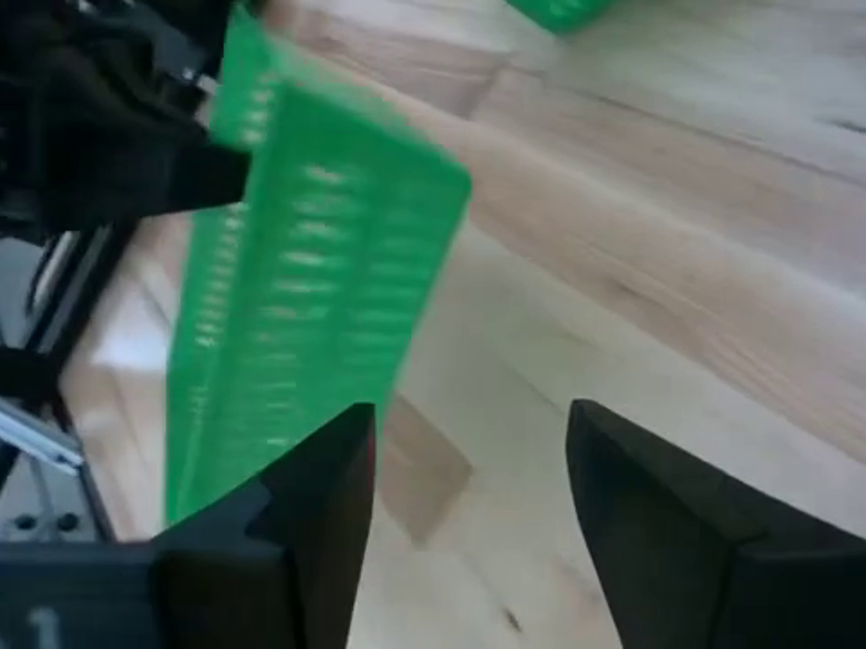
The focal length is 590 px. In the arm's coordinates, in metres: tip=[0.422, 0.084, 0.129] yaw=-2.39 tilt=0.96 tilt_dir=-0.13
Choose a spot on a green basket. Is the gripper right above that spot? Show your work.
Green basket: at (313, 258)
Going straight down, the gripper lands at: (703, 472)
Gap right in the picture: about -0.037 m
Gap up in the picture: about 0.043 m
Picture right, in the arm's axes = (cos(yaw), sin(yaw)) = (cos(-2.39), sin(-2.39)) = (-0.731, -0.683)
Picture up, in the arm's axes = (-sin(yaw), cos(yaw)) = (0.683, -0.731)
Move = gap right * picture right + gap up * picture up = -0.037 * (-0.731, -0.683) + 0.043 * (0.683, -0.731) = (0.056, -0.006) m
Target = tip + move = (0.422, 0.084) + (0.056, -0.006) = (0.478, 0.078) m
Length of the move = sqrt(0.056^2 + (-0.006)^2) = 0.056 m
Lined up (within 0.02 m)? 0.056 >= 0.02, so no
